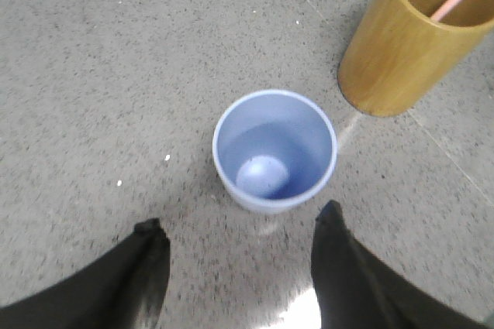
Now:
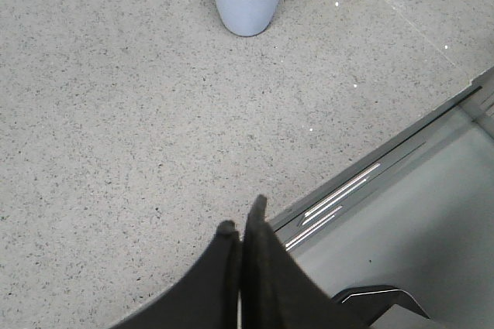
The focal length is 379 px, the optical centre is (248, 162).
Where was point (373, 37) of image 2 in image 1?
[423, 203]
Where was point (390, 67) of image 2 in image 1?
[446, 250]
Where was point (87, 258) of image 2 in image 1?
out of view
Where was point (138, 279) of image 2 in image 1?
out of view
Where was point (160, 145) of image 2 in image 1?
out of view
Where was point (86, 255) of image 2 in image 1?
out of view
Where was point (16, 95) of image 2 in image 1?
out of view
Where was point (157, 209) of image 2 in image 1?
out of view
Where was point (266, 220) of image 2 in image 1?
out of view
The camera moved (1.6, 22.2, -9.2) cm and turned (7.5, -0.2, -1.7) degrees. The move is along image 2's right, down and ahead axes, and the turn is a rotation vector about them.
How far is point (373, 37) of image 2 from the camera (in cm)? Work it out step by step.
Same point in image 1: (423, 203)
Lens distortion: small
Without the rotation = (423, 203) rotated by (-7.5, 0.2, 1.7) degrees = (427, 260)
Disparity in y = 260 - 37 = 223 px
Pixels from centre = 260 - 162 = 98 px
Depth = (focal length * move down - pixels from centre * move ahead) / disparity = (379 * 22.2 - 98 * (-9.2)) / 223 = (8413.8 - (-901.6)) / 223 = 9315.4 / 223 = 41.8 cm
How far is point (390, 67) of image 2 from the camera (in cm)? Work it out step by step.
Same point in image 1: (446, 250)
Lens distortion: small
Without the rotation = (446, 250) rotated by (-7.5, 0.2, 1.7) degrees = (452, 311)
Disparity in y = 311 - 67 = 244 px
Pixels from centre = 311 - 162 = 149 px
Depth = (focal length * move down - pixels from centre * move ahead) / disparity = (379 * 22.2 - 149 * (-9.2)) / 244 = (8413.8 - (-1370.8)) / 244 = 9784.6 / 244 = 40.1 cm
